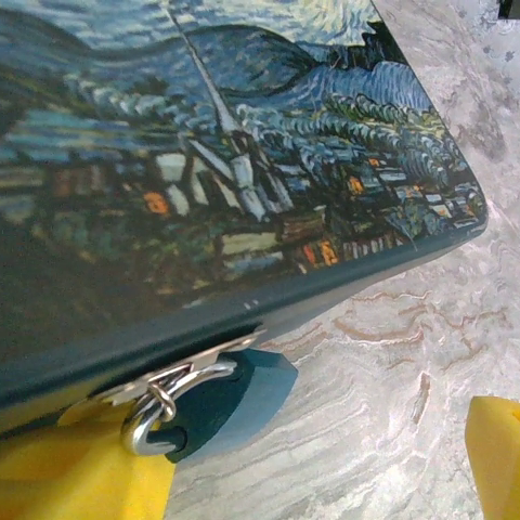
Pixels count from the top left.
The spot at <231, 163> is 75 millimeters above the table.
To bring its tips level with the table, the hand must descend 37 millimeters.
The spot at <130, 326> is 72 millimeters above the table.
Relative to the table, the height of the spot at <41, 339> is 72 millimeters.
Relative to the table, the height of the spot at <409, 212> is 74 millimeters.
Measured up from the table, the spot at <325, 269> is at 73 millimeters.
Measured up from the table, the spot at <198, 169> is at 74 millimeters.
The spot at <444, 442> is 0 millimeters above the table.
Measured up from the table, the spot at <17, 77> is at 75 millimeters.
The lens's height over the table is 113 millimeters.
